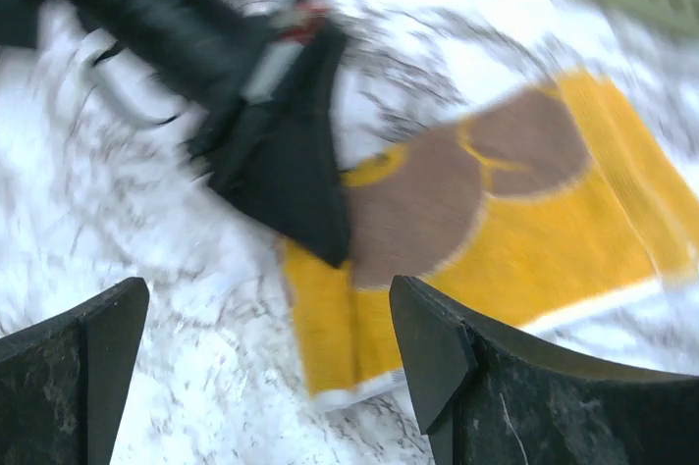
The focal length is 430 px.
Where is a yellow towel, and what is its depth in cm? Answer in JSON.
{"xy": [529, 207], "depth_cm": 23.1}
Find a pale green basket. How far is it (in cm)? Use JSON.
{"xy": [674, 18], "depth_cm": 25.3}
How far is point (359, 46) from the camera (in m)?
0.314
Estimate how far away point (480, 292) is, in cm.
22.4
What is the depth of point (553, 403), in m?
0.061
